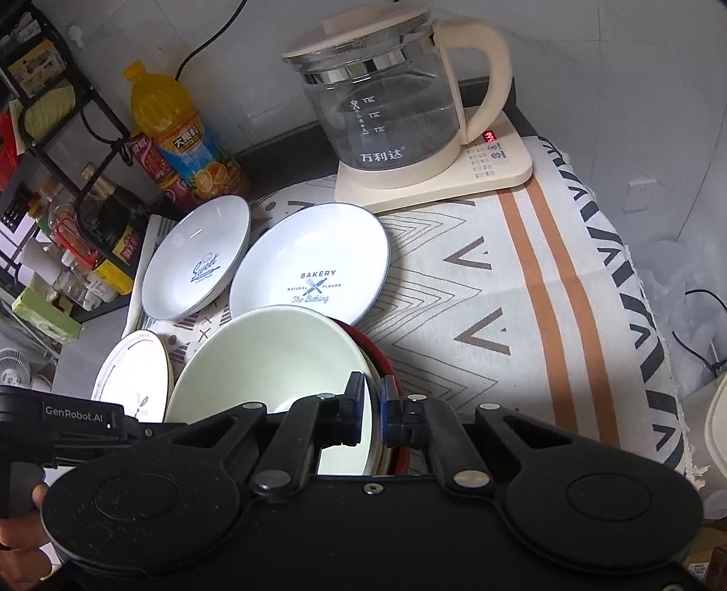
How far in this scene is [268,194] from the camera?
45.8cm

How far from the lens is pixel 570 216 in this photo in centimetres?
28.7

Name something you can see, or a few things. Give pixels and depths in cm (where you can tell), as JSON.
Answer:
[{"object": "orange juice bottle", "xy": [182, 136], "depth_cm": 36.3}, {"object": "patterned tablecloth", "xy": [477, 290], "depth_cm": 28.1}, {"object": "green bowl", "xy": [268, 359], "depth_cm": 20.2}, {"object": "glass kettle", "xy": [391, 104]}]

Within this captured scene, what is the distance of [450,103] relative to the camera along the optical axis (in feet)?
0.94

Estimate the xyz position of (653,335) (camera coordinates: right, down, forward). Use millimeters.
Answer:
(230, 28, 206)

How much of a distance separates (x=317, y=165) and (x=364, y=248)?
197 mm

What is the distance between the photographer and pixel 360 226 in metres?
0.33

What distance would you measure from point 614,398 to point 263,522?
0.25 meters

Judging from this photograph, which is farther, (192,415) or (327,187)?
(327,187)

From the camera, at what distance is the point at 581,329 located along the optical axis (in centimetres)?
23.1

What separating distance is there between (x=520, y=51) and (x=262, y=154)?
1.380ft

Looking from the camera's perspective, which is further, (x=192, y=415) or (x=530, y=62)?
(x=530, y=62)

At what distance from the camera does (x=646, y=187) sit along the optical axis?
530 mm

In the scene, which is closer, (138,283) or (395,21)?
(395,21)

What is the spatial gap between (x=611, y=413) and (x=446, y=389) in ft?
0.43

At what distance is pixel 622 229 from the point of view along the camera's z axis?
643 millimetres

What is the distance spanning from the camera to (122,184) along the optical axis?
17.69 inches

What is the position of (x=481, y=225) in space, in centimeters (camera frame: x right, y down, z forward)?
(10.7, -7.4, 31.5)
